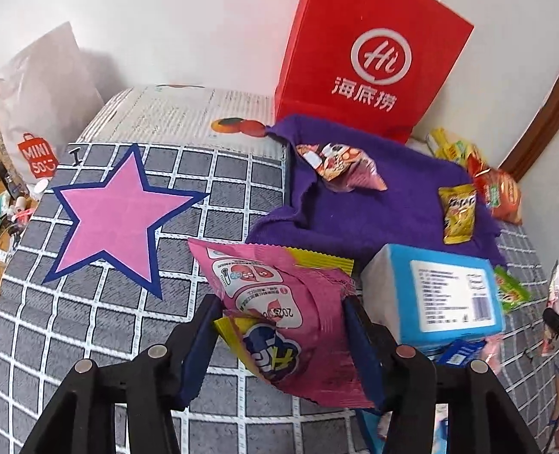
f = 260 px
Could you estimate how far the puffy pink snack bag at column 267, row 277 is from the camera?
(A) 0.052 m (B) 0.111 m (C) 0.507 m (D) 0.238 m
Answer: (B) 0.111 m
Could you estimate how far the grey checked blanket at column 84, row 342 is from the camera?
(A) 0.153 m (B) 0.101 m
Answer: (A) 0.153 m
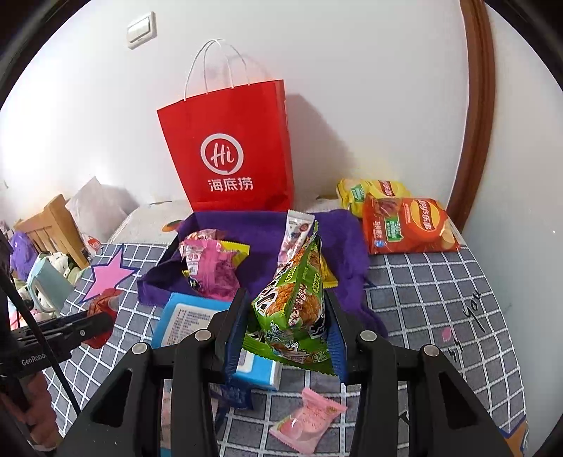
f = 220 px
Could you estimate how far the surface at column 245, row 222 is from the camera?
(A) 1.181 m (B) 0.414 m (C) 0.245 m (D) 0.699 m
Answer: (B) 0.414 m
Could you estimate how far the green snack packet at column 296, row 309 is from the camera?
(A) 0.151 m (B) 0.086 m
Answer: (B) 0.086 m
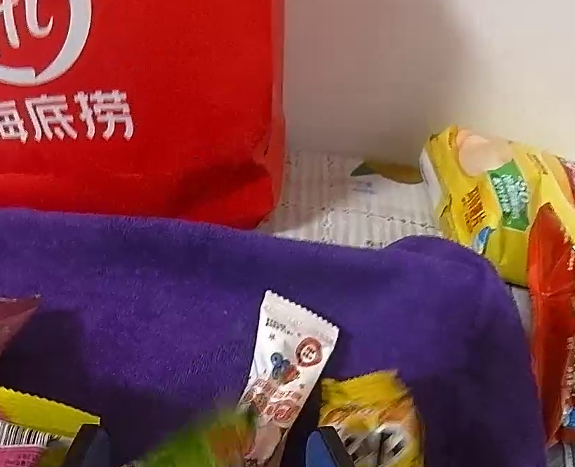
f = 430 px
Could you estimate how far the red paper bag at column 74, row 36 is from the camera?
(A) 0.249 m (B) 0.155 m
Answer: (B) 0.155 m
Could you estimate how far the white stick packet at column 287, row 367 is from the camera?
(A) 0.169 m (B) 0.082 m
Answer: (A) 0.169 m
